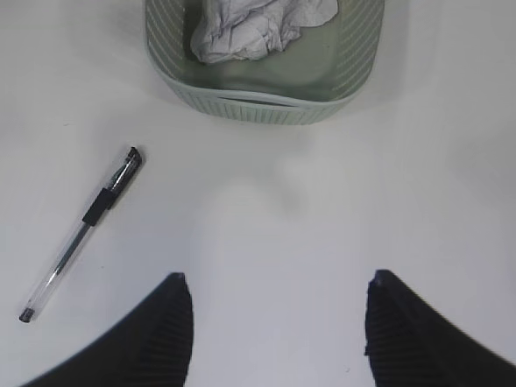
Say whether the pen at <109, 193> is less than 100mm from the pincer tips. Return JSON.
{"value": false}
